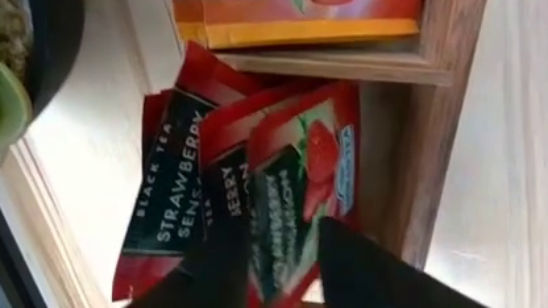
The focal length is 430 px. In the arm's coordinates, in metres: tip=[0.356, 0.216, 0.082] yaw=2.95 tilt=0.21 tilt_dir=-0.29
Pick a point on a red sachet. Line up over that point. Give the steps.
Red sachet: pixel (289, 279)
Where the gripper would land: (291, 238)
Gap right in the image: about 0.000 m
Gap up in the image: about -0.011 m
Image right, in the arm's axes = (cos(yaw), sin(yaw)) = (cos(2.95), sin(2.95)) = (-0.982, 0.190)
Image up, in the arm's axes = (-sin(yaw), cos(yaw)) = (-0.190, -0.982)
Move = gap right * image right + gap up * image up = 0.000 * (-0.982, 0.190) + (-0.011) * (-0.190, -0.982) = (0.002, 0.011) m
Goal = tip + move = (0.356, 0.216) + (0.002, 0.011) = (0.358, 0.227) m
Length of the move = sqrt(0.002^2 + 0.011^2) = 0.011 m
Already lined up (within 0.02 m)? 0.011 < 0.02, so yes
